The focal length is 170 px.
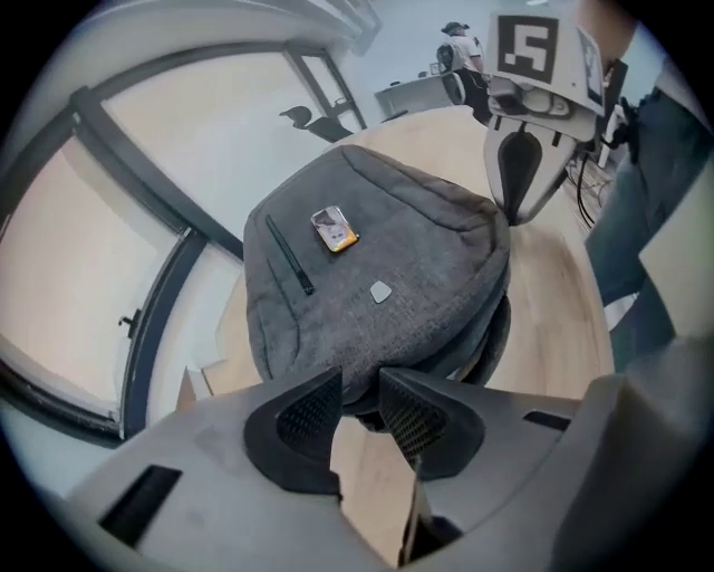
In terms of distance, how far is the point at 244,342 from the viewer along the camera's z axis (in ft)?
0.848

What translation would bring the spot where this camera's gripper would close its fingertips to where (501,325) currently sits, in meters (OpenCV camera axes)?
(0.121, -0.017, 0.016)

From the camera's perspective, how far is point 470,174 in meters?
0.235

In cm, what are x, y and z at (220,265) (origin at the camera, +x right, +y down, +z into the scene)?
(-61.0, -9.0, 61.2)

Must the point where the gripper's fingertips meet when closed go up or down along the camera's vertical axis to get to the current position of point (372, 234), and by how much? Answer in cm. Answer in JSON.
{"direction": "up", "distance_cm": 11.7}

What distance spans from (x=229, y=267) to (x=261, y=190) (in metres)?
0.449

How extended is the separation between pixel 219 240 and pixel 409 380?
31.71 inches

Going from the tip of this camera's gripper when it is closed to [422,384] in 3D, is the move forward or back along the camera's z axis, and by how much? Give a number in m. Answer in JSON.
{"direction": "back", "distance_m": 0.042}

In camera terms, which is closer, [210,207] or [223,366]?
[223,366]

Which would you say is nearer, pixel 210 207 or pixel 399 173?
pixel 399 173

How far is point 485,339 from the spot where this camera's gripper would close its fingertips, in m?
0.104

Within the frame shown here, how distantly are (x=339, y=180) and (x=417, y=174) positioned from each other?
0.123 m

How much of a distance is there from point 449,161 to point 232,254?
0.819 m

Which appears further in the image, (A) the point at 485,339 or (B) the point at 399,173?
(B) the point at 399,173

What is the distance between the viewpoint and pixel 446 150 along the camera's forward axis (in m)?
0.302

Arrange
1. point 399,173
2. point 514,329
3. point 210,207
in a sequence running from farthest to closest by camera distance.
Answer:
point 210,207, point 399,173, point 514,329

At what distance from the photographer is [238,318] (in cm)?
31.1

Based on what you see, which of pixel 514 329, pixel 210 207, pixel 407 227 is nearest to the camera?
pixel 514 329

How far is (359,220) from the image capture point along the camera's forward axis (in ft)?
0.716

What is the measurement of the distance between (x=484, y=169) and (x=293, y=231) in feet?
1.134

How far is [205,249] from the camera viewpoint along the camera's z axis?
548 mm

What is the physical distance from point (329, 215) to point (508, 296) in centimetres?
23.3

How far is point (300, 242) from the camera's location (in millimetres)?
216

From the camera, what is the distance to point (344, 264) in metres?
0.187

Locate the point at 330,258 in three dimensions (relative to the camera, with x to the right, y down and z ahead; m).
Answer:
(-0.036, -0.033, 0.203)

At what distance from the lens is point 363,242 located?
0.201 metres

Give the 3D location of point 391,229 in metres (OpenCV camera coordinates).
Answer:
(0.037, -0.067, 0.194)
